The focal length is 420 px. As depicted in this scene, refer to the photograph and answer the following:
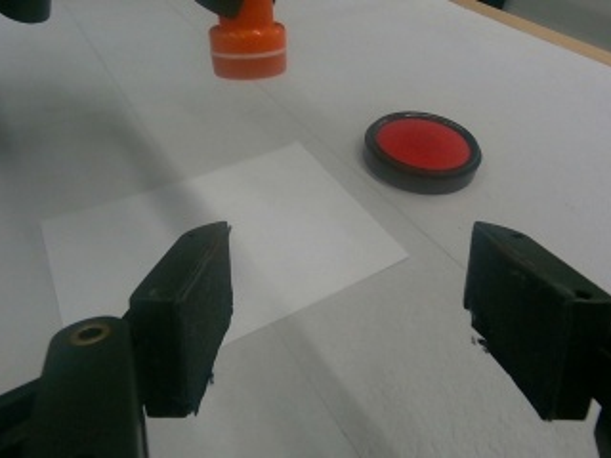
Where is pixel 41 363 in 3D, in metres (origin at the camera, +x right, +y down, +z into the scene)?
(-0.098, 0.050, 0.155)

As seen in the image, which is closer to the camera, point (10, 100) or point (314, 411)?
point (314, 411)

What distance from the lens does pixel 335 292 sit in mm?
182

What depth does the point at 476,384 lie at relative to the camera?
0.506ft

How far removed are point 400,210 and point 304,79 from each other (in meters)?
0.154

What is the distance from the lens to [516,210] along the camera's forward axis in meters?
0.224

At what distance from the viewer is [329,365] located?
158 millimetres

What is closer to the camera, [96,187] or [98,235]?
[98,235]

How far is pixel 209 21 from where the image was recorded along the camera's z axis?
0.387 metres

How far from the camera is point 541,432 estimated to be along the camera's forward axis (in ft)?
0.469

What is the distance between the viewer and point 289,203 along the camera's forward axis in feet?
0.726

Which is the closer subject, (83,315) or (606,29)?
(83,315)

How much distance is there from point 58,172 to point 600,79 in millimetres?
414

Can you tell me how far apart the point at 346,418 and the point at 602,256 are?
6.09 inches

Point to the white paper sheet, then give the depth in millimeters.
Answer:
[281, 235], 204 millimeters

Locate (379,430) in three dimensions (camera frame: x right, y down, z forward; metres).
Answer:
(0.025, 0.069, 0.142)

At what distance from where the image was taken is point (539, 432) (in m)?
0.143

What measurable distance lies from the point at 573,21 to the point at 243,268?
1695mm
